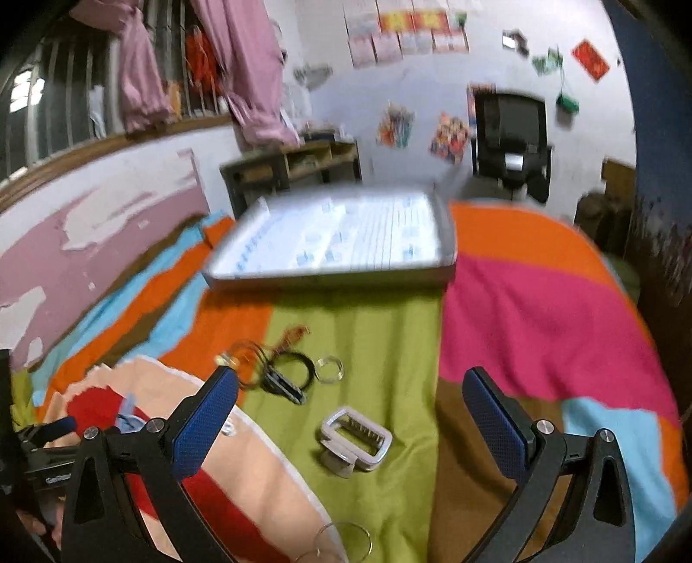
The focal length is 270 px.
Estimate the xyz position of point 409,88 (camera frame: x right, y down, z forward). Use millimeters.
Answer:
(489, -1610, 1601)

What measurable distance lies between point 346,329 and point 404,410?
11.4 centimetres

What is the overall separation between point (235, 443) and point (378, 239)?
316 millimetres

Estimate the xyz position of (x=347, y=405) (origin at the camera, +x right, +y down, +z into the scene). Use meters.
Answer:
(0.000, 0.114, 0.252)

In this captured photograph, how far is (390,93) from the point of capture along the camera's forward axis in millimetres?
1678

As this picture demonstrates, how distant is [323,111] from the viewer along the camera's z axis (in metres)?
1.926

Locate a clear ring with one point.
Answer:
(330, 369)

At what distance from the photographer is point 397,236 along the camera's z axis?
1.211 feet

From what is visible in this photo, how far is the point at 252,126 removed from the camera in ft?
3.880

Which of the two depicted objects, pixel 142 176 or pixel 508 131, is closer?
pixel 142 176

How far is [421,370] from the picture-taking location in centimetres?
26.3

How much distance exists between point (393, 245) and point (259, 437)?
286 mm

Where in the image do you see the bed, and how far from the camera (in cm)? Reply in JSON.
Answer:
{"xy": [389, 339], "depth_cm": 28.6}

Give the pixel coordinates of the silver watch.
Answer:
(356, 442)

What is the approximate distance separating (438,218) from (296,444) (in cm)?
34.3

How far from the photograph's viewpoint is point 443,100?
157.3cm

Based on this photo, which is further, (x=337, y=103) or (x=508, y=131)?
(x=337, y=103)

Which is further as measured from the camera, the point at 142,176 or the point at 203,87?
the point at 203,87

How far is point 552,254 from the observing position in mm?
300

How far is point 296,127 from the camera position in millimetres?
1723
